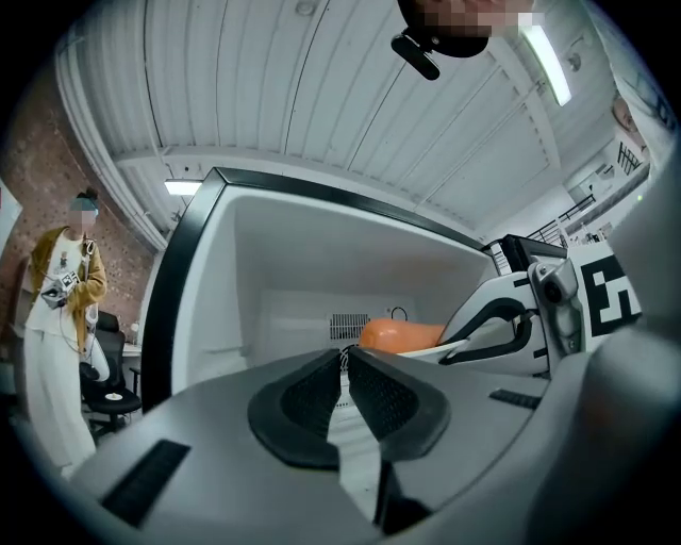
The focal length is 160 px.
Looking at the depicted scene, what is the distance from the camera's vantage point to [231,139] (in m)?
1.141

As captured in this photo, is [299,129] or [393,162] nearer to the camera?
[299,129]

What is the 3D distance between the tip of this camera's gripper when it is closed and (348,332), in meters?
0.190

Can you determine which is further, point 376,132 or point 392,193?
point 392,193

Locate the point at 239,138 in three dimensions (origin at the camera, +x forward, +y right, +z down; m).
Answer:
(1.153, -1.008, -1.316)

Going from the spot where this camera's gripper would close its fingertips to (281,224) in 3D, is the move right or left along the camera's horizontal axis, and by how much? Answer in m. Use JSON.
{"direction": "left", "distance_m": 0.059}

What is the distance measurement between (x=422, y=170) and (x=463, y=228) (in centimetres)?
143.5

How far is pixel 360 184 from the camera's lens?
1637mm

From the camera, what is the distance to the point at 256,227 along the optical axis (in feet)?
0.407

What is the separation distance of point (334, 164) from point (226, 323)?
1.921 metres

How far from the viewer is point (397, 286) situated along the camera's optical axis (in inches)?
11.29

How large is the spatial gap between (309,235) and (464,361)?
187mm

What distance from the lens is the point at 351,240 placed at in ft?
0.513

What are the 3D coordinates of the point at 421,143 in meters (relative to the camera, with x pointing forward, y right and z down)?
(1.330, 0.846, -1.368)

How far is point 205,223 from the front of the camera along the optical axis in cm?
8.0

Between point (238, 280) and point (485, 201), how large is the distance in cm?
330.4

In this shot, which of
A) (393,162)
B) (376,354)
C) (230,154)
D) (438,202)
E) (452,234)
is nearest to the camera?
(376,354)

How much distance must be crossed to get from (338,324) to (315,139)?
1.747 meters

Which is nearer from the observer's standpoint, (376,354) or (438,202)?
(376,354)

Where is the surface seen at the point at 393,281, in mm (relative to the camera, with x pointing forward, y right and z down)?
(261, 85, 16)

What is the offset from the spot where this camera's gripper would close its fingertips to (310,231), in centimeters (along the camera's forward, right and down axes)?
(3.1, -3.7, -9.0)

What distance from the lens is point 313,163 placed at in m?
1.491

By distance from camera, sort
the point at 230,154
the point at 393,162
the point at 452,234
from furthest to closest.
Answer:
the point at 393,162
the point at 230,154
the point at 452,234

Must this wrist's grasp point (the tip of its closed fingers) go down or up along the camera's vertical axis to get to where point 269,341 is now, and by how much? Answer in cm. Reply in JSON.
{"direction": "down", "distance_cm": 5.8}

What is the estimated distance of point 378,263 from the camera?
0.203m

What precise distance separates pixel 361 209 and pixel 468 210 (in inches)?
123.70

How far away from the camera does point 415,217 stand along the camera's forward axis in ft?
0.530
